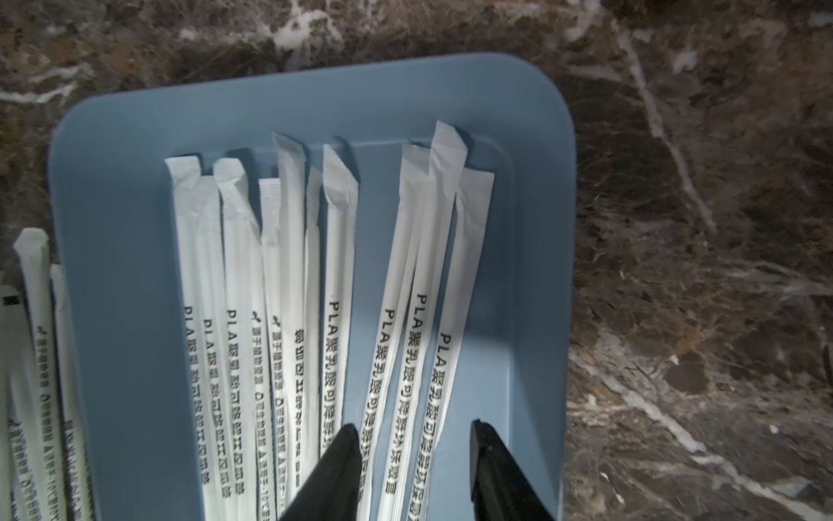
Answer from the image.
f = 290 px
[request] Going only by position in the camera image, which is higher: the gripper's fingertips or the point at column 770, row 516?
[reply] the gripper's fingertips
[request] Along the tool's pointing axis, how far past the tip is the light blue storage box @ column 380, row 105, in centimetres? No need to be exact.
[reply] 6
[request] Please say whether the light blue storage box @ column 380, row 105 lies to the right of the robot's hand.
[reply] no
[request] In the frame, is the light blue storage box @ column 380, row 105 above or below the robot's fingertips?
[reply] above
